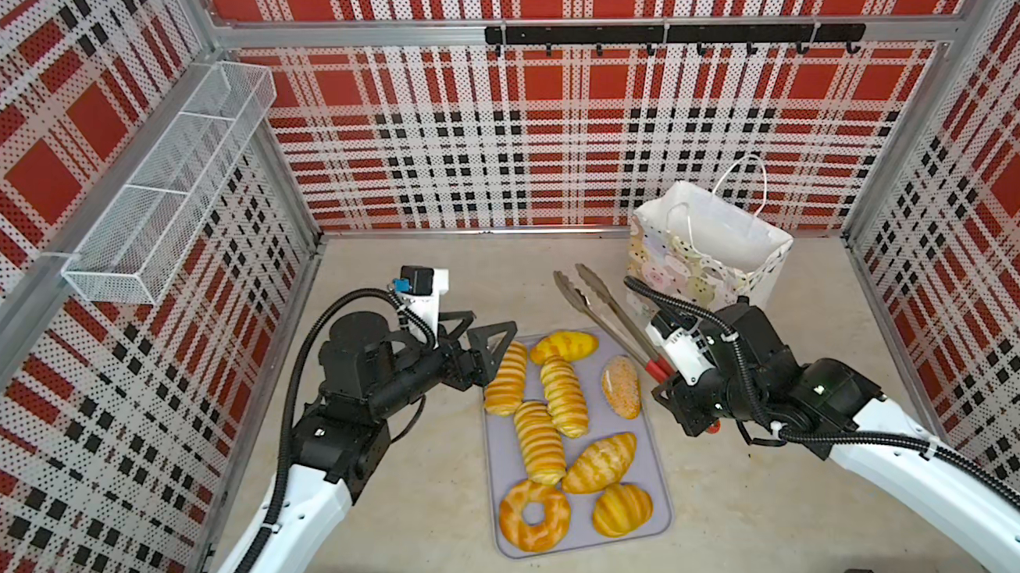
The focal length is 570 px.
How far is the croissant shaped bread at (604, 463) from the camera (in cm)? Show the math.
Opposite edges: (575, 492), (633, 434)
True span ≈ 12.7 cm
Span in pixels = √((633 − 575)² + (492 − 434)²) = 82 px
Distance = focal length × true span ÷ span in pixels = 570 × 12.7 ÷ 82 = 88.3 cm
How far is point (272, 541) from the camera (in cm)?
46.5
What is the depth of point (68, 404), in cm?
66.0
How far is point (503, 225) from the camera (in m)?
1.281
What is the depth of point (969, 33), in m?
0.895
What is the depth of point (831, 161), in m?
1.149
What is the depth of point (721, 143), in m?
1.122
